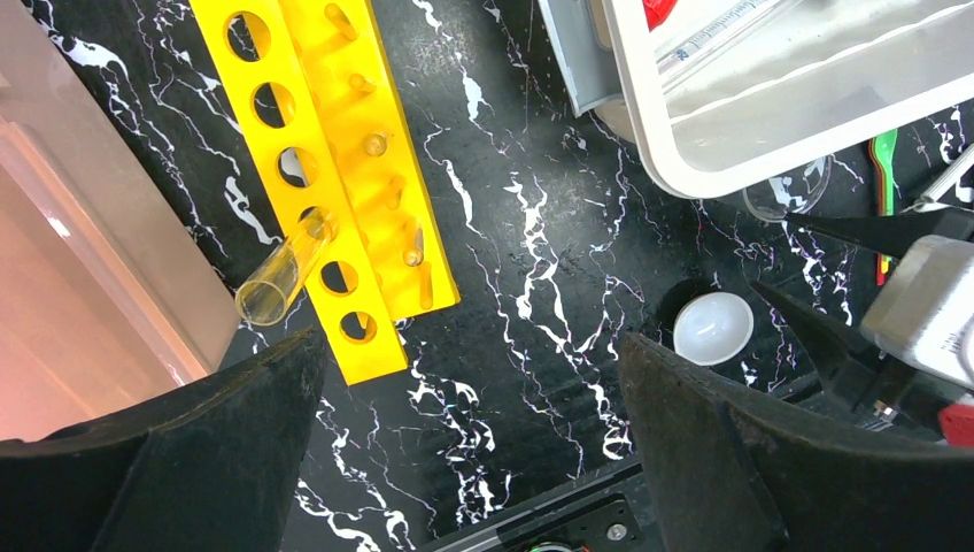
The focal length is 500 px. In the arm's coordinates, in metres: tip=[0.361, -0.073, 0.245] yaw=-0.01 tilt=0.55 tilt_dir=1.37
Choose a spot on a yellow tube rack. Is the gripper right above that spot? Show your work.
Yellow tube rack: pixel (319, 62)
Where the gripper would land: (437, 203)
Offset right in the image: about -0.072 m
Offset up in the image: about 0.093 m
Image right, in the arm's axes = (cos(yaw), sin(yaw)) = (cos(-0.01), sin(-0.01)) = (1.000, -0.010)
Image up, in the arm's axes = (-sin(yaw), cos(yaw)) = (0.010, 1.000)
Move = offset right * image right + offset up * image up = -0.072 * (1.000, -0.010) + 0.093 * (0.010, 1.000) = (-0.071, 0.094) m
Goal = tip + move = (0.361, -0.073) + (-0.071, 0.094) = (0.290, 0.021) m
Distance to move = sqrt((-0.071)^2 + 0.094^2) = 0.118 m
Lined up (within 0.02 m)? 0.118 >= 0.02, so no
